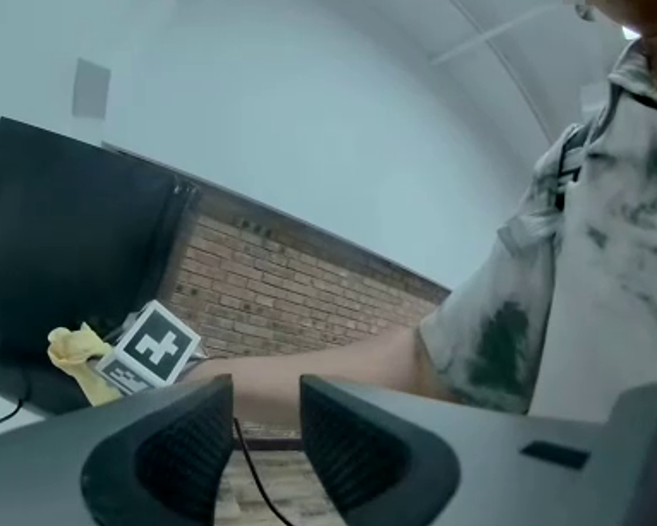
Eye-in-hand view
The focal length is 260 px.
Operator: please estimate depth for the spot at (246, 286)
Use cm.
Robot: About 130.3 centimeters.
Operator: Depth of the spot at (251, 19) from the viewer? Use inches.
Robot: About 39.3 inches from the camera.
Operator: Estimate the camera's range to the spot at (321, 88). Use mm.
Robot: It's about 1266 millimeters away.
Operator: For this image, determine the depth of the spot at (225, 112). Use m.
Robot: Maybe 0.998 meters.
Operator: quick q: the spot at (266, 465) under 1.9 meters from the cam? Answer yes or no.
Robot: Yes.
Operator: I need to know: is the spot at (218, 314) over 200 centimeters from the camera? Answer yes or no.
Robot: No.
